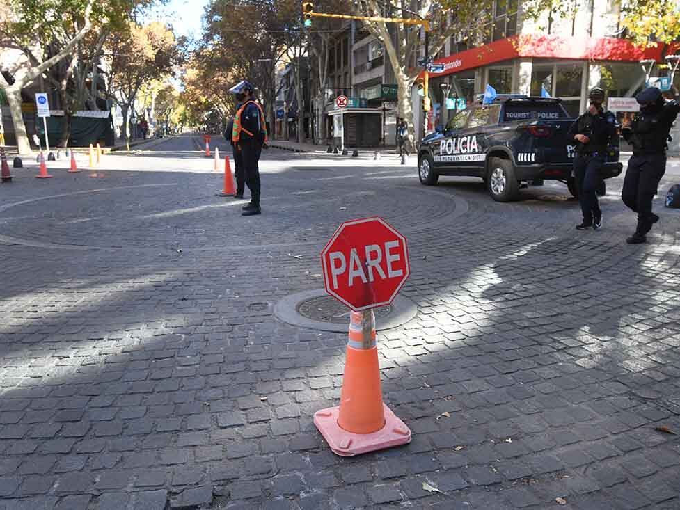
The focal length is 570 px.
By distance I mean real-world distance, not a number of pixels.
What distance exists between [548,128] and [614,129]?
2.09m

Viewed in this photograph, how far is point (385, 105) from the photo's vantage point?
142 feet

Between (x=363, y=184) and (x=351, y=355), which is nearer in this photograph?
(x=351, y=355)

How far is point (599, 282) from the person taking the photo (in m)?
5.64

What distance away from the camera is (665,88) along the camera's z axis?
21805mm

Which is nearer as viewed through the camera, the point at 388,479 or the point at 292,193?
the point at 388,479

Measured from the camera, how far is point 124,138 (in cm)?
6427

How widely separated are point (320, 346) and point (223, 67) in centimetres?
5073

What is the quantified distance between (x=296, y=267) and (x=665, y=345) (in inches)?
141

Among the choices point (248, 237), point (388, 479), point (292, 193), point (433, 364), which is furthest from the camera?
point (292, 193)

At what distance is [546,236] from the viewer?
7.86 meters

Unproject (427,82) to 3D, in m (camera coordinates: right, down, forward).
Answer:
(3.78, -7.52, 24.74)

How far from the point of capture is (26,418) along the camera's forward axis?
3.14 meters

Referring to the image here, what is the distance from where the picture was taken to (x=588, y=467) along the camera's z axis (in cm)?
273

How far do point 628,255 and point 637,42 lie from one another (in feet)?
59.8

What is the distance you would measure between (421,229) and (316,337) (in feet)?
14.6

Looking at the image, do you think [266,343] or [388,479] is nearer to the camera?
[388,479]

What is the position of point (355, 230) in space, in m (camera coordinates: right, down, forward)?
(0.07, -0.12, 2.77)

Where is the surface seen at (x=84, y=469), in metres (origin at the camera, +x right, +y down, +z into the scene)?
(-1.21, 1.02, 2.69)

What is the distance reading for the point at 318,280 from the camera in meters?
5.79

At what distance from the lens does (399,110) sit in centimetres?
2772

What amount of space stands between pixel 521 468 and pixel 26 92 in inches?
1898

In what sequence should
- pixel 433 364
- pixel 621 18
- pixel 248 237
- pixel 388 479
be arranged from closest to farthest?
1. pixel 388 479
2. pixel 433 364
3. pixel 248 237
4. pixel 621 18
